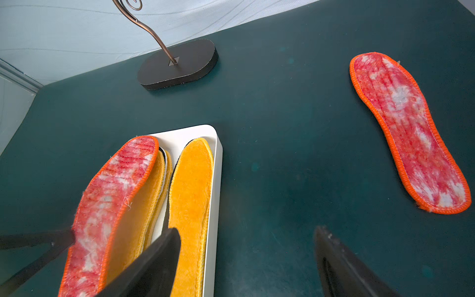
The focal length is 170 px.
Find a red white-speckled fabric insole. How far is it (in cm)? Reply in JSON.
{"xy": [433, 178], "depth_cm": 19.4}
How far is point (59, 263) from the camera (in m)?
0.28
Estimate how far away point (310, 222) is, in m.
0.21
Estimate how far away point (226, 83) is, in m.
0.37
